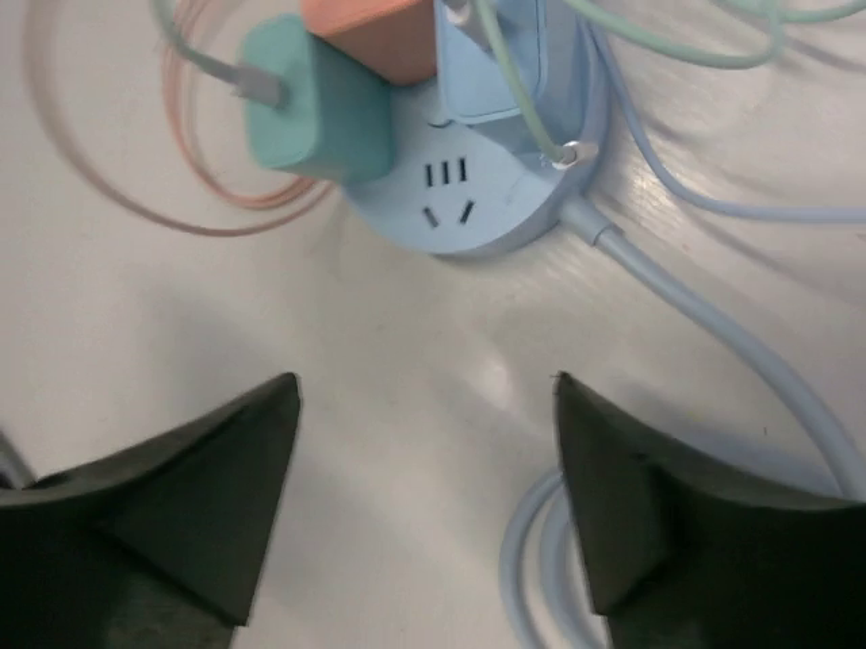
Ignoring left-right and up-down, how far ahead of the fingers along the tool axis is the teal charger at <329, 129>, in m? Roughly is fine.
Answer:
0.06
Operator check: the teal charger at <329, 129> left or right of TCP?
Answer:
left
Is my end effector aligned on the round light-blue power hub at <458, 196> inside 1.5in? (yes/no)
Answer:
yes
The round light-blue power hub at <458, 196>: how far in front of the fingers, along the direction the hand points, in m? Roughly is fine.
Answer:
0.07
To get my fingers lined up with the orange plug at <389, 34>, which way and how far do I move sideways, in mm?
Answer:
11 to the left
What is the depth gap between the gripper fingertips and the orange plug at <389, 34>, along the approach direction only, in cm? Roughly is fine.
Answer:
8
